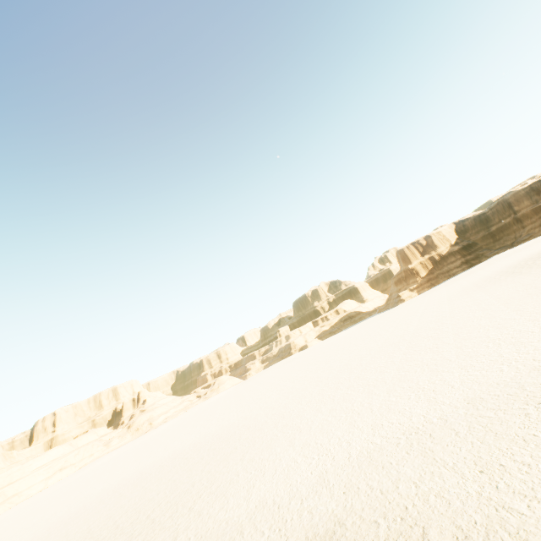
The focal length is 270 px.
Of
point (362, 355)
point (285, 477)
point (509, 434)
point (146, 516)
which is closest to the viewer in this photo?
point (509, 434)

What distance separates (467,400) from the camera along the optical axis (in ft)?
31.4

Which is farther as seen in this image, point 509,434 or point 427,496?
point 509,434

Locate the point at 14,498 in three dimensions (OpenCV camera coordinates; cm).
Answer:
(-5687, 5066, 6016)

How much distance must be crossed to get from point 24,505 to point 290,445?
2858 inches

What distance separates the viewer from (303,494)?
29.3 ft

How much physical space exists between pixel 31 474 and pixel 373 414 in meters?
94.4

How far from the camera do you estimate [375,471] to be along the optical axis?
820 cm

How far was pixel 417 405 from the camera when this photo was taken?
11.1 meters

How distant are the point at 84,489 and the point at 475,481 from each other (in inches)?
1786

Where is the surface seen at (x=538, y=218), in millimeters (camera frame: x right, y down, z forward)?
(66353, -12853, 66875)

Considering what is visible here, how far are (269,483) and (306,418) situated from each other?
21.0ft

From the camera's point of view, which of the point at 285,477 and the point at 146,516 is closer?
the point at 285,477

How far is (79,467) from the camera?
71.4 meters

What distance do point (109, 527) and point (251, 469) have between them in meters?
9.64

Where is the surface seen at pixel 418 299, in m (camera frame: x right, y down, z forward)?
(36.26, 7.17, 66.50)

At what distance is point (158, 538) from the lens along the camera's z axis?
10.9 metres

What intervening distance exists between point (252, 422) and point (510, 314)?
68.5 ft

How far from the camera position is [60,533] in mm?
19203

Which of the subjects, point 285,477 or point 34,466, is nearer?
point 285,477

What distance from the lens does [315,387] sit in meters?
24.8

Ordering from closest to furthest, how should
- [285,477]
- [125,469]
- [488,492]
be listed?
[488,492]
[285,477]
[125,469]

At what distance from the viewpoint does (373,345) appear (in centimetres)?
3219
